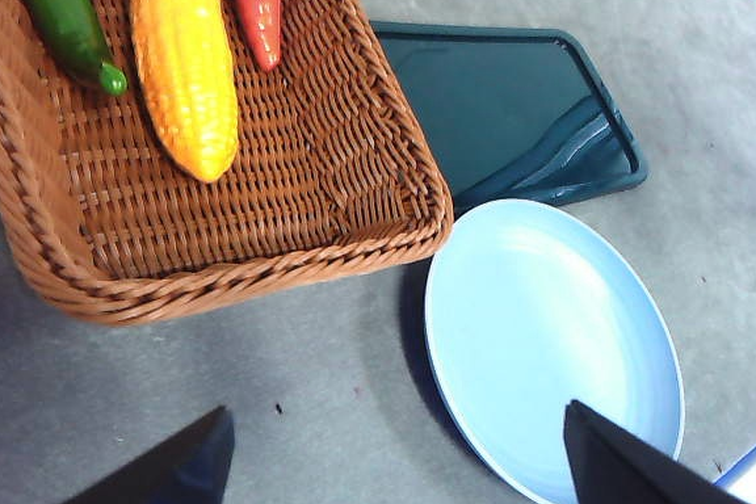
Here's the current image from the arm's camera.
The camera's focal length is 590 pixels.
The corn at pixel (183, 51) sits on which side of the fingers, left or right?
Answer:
left
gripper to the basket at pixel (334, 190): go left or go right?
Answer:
left
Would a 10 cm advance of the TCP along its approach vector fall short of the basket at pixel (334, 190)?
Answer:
yes
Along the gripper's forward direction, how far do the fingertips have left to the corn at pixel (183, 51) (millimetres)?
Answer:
around 197 mm
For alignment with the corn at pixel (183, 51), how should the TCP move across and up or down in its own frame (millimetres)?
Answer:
104 mm to the left and 71 mm up
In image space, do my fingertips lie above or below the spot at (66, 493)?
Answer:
above
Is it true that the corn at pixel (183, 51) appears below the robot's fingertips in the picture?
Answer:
no
